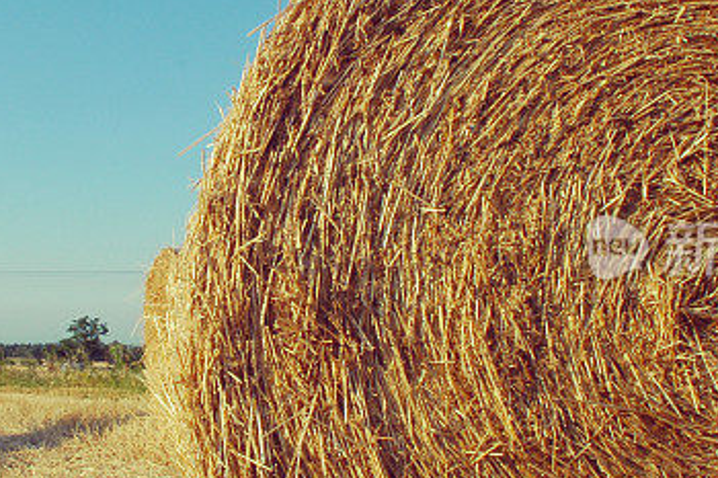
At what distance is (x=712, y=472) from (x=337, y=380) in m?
1.17

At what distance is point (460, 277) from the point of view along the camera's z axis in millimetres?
2862

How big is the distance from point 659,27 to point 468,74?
61cm

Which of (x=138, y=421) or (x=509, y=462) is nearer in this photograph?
(x=509, y=462)

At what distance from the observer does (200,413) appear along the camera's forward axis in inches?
105

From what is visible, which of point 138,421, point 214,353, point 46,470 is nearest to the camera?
point 214,353

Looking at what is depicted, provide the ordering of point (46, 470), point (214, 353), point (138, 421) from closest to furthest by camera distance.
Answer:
point (214, 353) < point (46, 470) < point (138, 421)

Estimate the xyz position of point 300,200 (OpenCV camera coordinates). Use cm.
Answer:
(-17, -11, 277)

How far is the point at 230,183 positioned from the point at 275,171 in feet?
0.45

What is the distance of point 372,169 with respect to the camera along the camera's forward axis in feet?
9.34

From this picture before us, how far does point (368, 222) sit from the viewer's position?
2824 millimetres

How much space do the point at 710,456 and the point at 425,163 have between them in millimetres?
1215

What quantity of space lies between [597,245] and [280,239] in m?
0.97

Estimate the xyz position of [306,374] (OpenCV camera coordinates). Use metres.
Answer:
(-0.15, 0.39, 2.72)

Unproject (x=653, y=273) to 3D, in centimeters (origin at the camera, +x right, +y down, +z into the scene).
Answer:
(87, 11, 302)

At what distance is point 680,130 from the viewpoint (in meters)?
3.10

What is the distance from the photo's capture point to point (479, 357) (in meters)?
2.82

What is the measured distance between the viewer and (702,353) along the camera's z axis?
304 cm

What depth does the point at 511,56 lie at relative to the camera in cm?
296

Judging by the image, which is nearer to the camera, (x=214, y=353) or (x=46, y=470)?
(x=214, y=353)

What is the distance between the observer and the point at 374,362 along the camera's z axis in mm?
2804

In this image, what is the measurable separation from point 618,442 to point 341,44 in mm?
1427

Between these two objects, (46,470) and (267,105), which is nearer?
(267,105)
